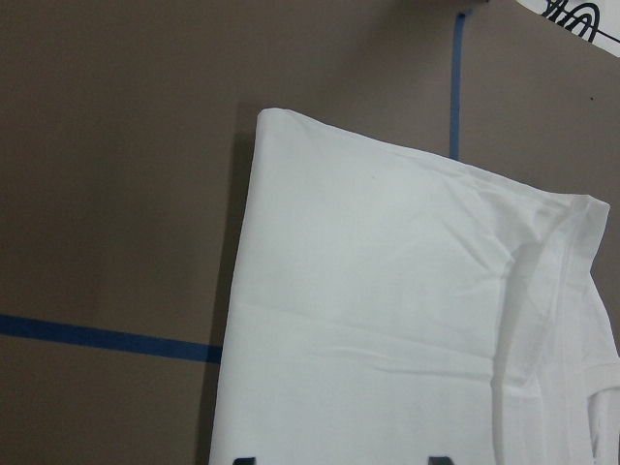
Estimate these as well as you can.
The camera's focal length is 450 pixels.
Q: I need to know: is the point at (201, 152) over 50cm from the camera? Reply YES or NO.
A: NO
Q: Camera distance of the point at (378, 381)?
A: About 30.3cm.
Q: Quick one: depth of the point at (236, 316)?
A: Around 27.5cm.
Q: Give me the depth of the point at (431, 134).
A: The point at (431, 134) sits about 38.2cm away.
Q: Which lies at a shorter distance from the camera: the point at (171, 435) or the point at (197, 76)?
A: The point at (171, 435) is the nearer one.
Q: Is the camera more than 30cm away from the point at (582, 446)? Reply YES or NO.
A: YES
